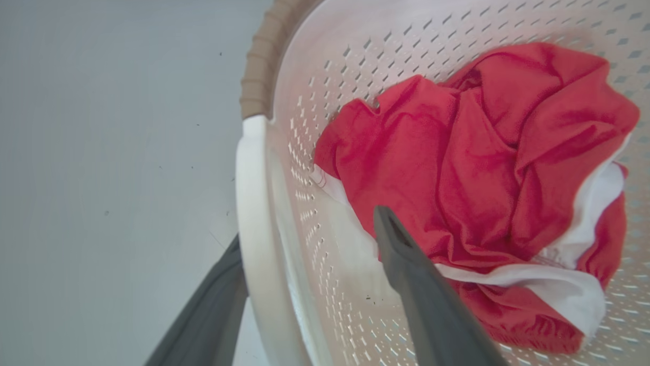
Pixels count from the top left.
I want to know how far the spot at pixel (122, 242) is from the camera. Report lengths in cm.
23.5 centimeters
I want to know how far the spot at pixel (524, 50) is from the camera. Report lengths in cm.
16.7 centimeters
I want to know how far the spot at pixel (178, 38) is from the camera. Report lengths in cm.
25.0 centimeters
I want to know how far the spot at pixel (161, 311) is from the camera. Report lengths in cm.
23.0 centimeters
I want to know how far the spot at pixel (439, 103) is from the camera. Report lengths in cm.
16.8 centimeters
